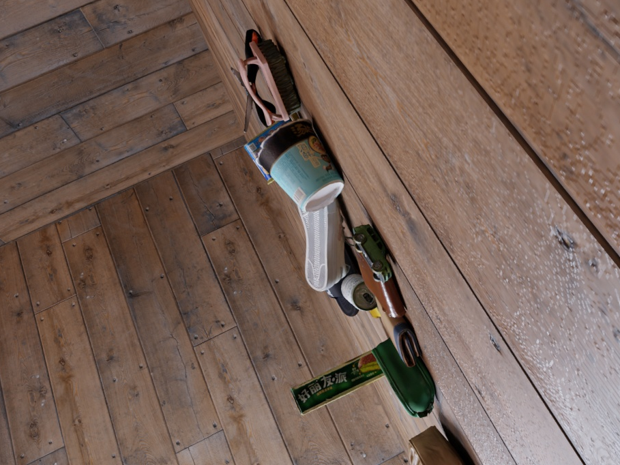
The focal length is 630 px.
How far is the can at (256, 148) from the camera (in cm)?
111.8
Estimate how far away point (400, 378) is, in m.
1.069
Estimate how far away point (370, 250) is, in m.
0.879
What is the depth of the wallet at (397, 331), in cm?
105.0
